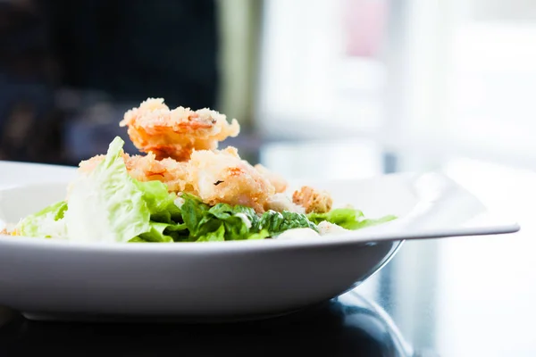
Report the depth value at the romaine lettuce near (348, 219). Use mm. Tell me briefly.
Its depth is about 550 mm.
